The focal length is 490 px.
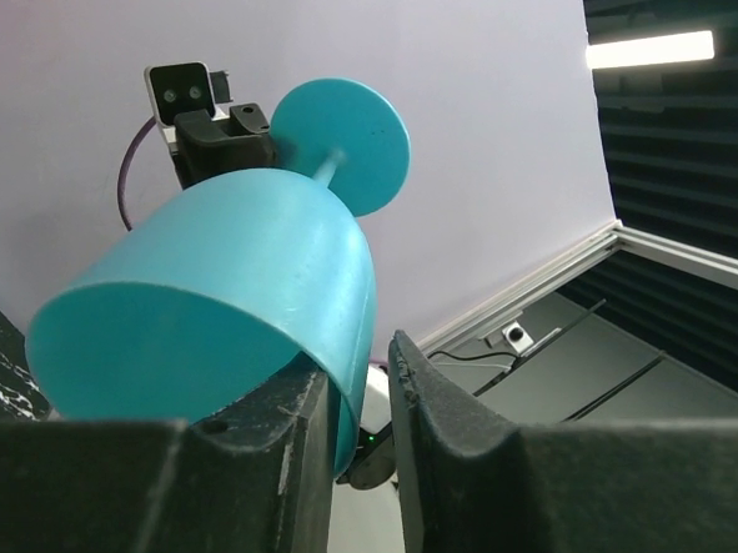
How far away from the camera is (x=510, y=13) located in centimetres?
73.6

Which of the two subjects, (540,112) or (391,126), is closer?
(391,126)

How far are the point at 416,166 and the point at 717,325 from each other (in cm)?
300.9

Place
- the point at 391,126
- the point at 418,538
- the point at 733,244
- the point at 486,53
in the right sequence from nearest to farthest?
the point at 418,538 < the point at 391,126 < the point at 486,53 < the point at 733,244

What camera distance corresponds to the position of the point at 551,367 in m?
3.691

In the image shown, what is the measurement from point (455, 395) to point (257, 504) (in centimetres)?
4.8

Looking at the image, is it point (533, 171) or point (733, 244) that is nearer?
point (533, 171)

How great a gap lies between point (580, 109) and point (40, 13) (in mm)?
801

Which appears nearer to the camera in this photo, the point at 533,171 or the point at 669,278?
the point at 533,171

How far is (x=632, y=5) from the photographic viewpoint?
2.335 m

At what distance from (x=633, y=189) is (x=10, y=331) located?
10.330ft

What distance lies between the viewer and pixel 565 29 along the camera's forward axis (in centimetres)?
77.6

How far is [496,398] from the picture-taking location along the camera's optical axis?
3608 millimetres

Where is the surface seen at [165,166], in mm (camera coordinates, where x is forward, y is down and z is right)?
(674, -152, -282)

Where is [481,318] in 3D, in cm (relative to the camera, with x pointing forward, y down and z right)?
(90.0, 7.8, 20.7)

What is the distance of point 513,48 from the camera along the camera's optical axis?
0.759 meters

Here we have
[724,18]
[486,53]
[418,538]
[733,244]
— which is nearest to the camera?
[418,538]

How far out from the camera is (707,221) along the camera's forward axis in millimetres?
2568

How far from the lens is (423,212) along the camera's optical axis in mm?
816

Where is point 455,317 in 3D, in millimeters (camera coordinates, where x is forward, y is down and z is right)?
(915, 77, 161)

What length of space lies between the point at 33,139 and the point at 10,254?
15.5 centimetres

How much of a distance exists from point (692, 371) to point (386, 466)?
352.2cm

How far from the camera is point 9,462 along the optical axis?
3.2 cm
